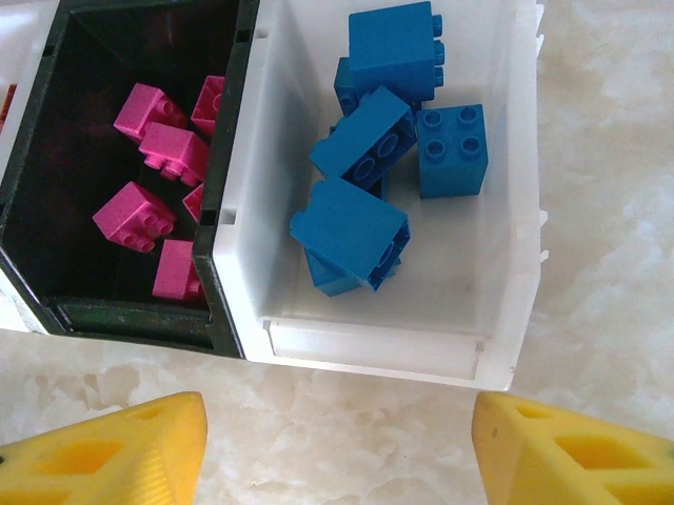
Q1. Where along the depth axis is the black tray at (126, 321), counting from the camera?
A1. It's 21.2 centimeters away.

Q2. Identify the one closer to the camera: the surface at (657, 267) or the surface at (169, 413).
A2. It's the surface at (169, 413).

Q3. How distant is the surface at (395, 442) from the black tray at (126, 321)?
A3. The distance is about 15.0 centimeters.

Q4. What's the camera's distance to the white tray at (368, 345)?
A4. About 17.9 centimeters.

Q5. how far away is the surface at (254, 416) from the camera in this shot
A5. It's roughly 22.5 centimeters from the lens.

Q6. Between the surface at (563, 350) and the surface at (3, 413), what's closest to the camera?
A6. It's the surface at (563, 350).

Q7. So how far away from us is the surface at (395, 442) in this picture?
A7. The surface at (395, 442) sits about 20.6 centimeters away.

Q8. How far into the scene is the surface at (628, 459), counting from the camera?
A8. The surface at (628, 459) sits about 6.6 centimeters away.

